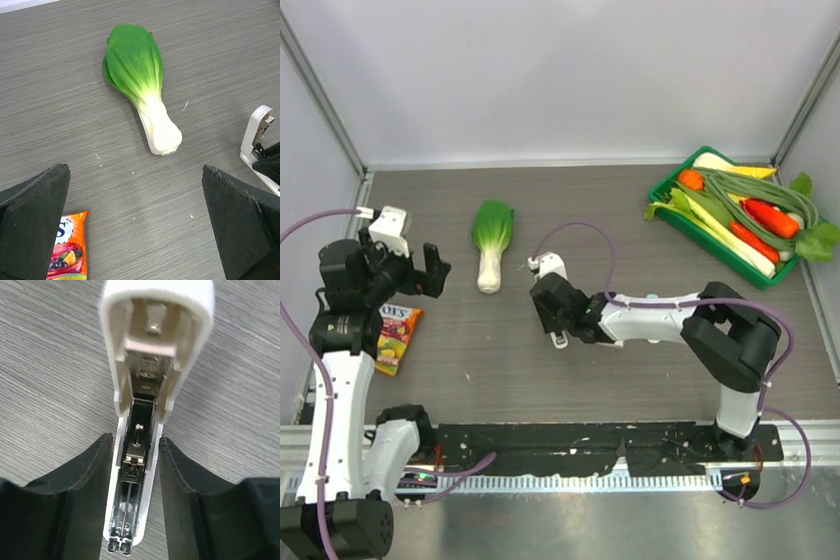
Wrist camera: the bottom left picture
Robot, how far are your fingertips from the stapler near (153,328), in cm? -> Roughly 9.4 cm
